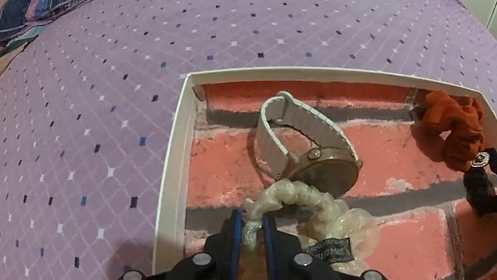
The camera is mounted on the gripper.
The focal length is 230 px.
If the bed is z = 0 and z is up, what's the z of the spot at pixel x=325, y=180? 2.9 centimetres
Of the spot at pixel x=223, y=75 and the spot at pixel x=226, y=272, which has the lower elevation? The spot at pixel x=223, y=75
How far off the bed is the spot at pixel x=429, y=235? 0.0 centimetres
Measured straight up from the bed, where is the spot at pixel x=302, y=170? 3.7 centimetres
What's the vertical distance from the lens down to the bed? 14.1 centimetres
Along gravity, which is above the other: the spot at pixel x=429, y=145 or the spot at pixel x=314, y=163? The spot at pixel x=314, y=163
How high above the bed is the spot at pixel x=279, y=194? 3.1 centimetres
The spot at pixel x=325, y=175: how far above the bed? 3.3 centimetres
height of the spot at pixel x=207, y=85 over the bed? 2.2 centimetres
